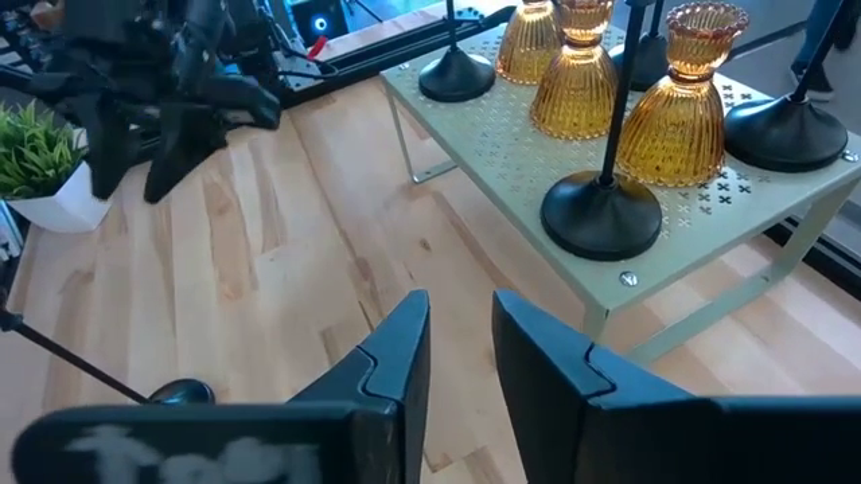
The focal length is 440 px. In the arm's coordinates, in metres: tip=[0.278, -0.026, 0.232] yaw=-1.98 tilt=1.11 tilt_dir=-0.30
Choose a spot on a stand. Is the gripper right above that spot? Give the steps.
Stand: at (599, 207)
Going straight down, the gripper lands: below the picture
Gap right in the picture: about 0.067 m
Gap up in the picture: about 0.122 m
Picture right, in the arm's axes = (cos(yaw), sin(yaw)) = (cos(-1.98), sin(-1.98)) = (-0.398, -0.917)
Picture up, in the arm's axes = (-sin(yaw), cos(yaw)) = (0.917, -0.398)
Move = gap right * picture right + gap up * picture up = 0.067 * (-0.398, -0.917) + 0.122 * (0.917, -0.398) = (0.085, -0.110) m
Target = tip + move = (0.278, -0.026) + (0.085, -0.110) = (0.363, -0.136) m
Length of the move = sqrt(0.085^2 + (-0.110)^2) = 0.139 m
Lined up (within 0.02 m)? 0.139 >= 0.02, so no
